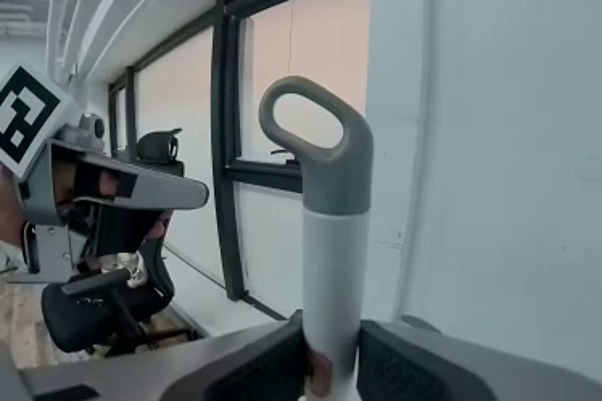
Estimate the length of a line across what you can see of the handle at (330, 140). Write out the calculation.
Real size ~ 2.5 cm
Opposite edges: (299, 158), (365, 122)
Size in pixels = sqrt((365 - 299)**2 + (158 - 122)**2) = 75 px
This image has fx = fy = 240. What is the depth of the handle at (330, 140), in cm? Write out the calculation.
Depth = focal length * real size / size in pixels = 240 * 2.5 / 75 = 8.0 cm
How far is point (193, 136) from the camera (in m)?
1.395
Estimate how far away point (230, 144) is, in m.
1.172
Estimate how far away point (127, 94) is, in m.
1.864
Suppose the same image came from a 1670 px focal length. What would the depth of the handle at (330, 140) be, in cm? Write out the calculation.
Depth = focal length * real size / size in pixels = 1670 * 2.5 / 75 = 55.7 cm
